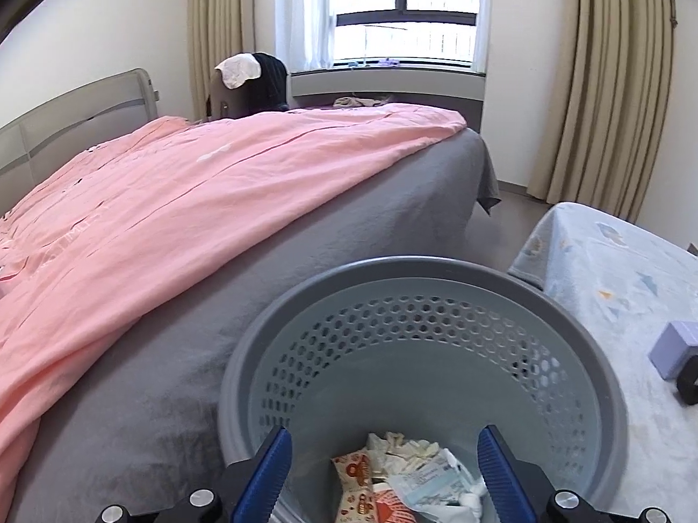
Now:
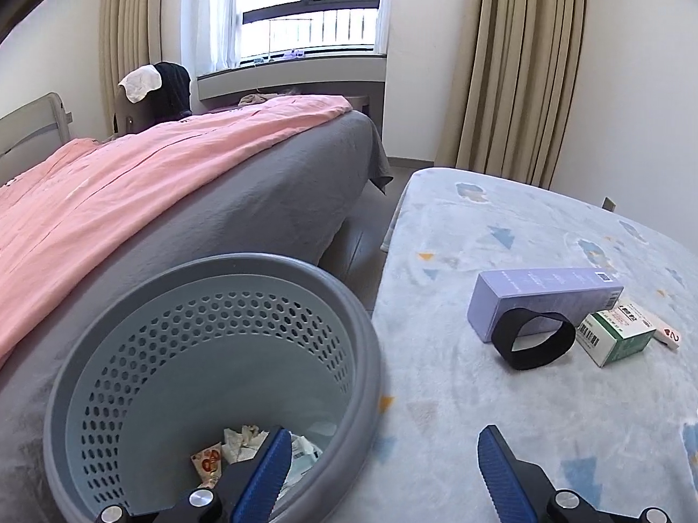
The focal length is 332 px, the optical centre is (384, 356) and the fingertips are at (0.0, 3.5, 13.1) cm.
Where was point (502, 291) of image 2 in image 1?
[688, 340]
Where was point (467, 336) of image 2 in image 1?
[652, 373]
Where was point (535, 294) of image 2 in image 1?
out of view
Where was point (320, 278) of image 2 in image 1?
[546, 301]
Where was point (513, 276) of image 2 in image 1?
[689, 328]
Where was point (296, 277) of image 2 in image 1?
[519, 296]
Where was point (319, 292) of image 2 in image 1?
[544, 315]
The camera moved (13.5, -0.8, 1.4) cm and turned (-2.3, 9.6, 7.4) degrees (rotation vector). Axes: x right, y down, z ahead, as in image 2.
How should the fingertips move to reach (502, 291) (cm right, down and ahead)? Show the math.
In image 1: (688, 340)
Lens distortion: too large to triangulate
Estimated depth ≈ 21.4 cm
Right of the camera ≈ 8.1 cm
Down from the camera ≈ -4.5 cm
Offset = (right, down, depth) − fingertips = (8.1, -4.5, 21.4) − (0.0, 3.5, 13.1) = (8.1, -8.0, 8.3) cm
Would the fingertips close on that exact spot? no
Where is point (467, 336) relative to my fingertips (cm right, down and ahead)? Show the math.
In image 1: (652, 373)
Lens distortion: too large to triangulate
Estimated depth ≈ 24.4 cm
Right of the camera = (x − centre x) × depth / focal length = (467 − 384) × 24.4 / 332 = 6.1 cm
Down from the camera = (y − centre y) × depth / focal length = (336 − 356) × 24.4 / 332 = -1.5 cm
Offset = (right, down, depth) − fingertips = (6.1, -1.5, 24.4) − (0.0, 3.5, 13.1) = (6.1, -5.0, 11.3) cm
Would the fingertips close on that exact spot? no
